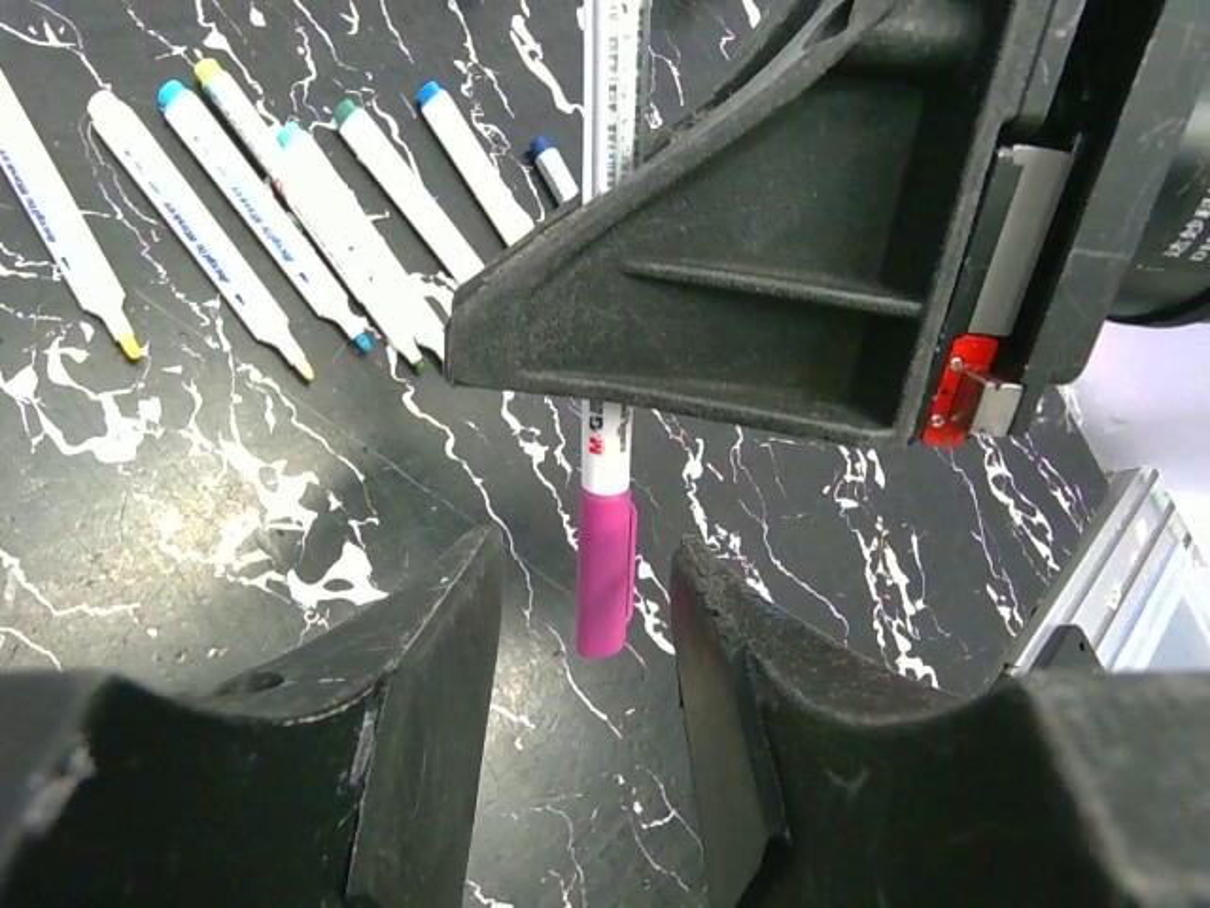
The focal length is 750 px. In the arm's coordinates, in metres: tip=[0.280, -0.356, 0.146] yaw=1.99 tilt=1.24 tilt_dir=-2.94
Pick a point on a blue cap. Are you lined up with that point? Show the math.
Blue cap: pixel (174, 89)
Spot straight below the gripper: (386, 610)
Error right in the image ≈ -0.094 m
Error up in the image ≈ 0.169 m
Image right, in the arm's axes = (cos(yaw), sin(yaw)) = (cos(1.99), sin(1.99)) = (-0.407, 0.913)
Image up, in the arm's axes = (-sin(yaw), cos(yaw)) = (-0.913, -0.407)
Move = error right × image right + error up × image up = -0.094 × (-0.407, 0.913) + 0.169 × (-0.913, -0.407) = (-0.116, -0.155) m
Target = tip + move = (0.280, -0.356) + (-0.116, -0.155) = (0.164, -0.511) m
Distance to move = √((-0.116)² + (-0.155)²) = 0.194 m
Lined up (within 0.02 m)? 0.194 ≥ 0.02, so no
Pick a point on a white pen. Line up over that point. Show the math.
White pen: pixel (120, 127)
Spot straight below the gripper: (386, 610)
Error right in the image ≈ -0.107 m
Error up in the image ≈ 0.148 m
Image right, in the arm's axes = (cos(yaw), sin(yaw)) = (cos(1.99), sin(1.99)) = (-0.407, 0.913)
Image up, in the arm's axes = (-sin(yaw), cos(yaw)) = (-0.913, -0.407)
Move = error right × image right + error up × image up = -0.107 × (-0.407, 0.913) + 0.148 × (-0.913, -0.407) = (-0.092, -0.158) m
Target = tip + move = (0.280, -0.356) + (-0.092, -0.158) = (0.188, -0.514) m
Distance to move = √((-0.092)² + (-0.158)²) = 0.183 m
Lined up before the move (within 0.02 m)? 0.183 ≥ 0.02, so no
